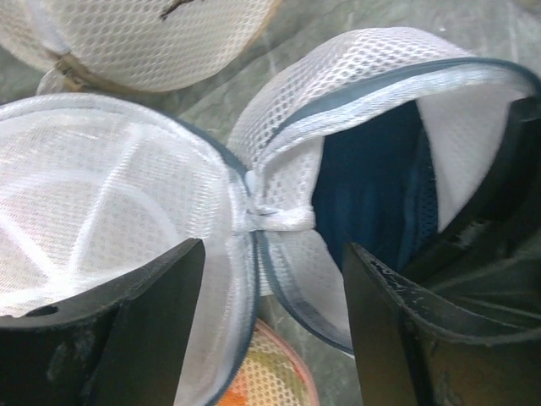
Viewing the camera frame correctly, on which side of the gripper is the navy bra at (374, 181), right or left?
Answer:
right
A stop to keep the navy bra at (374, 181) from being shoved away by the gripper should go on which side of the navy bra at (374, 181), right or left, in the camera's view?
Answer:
right
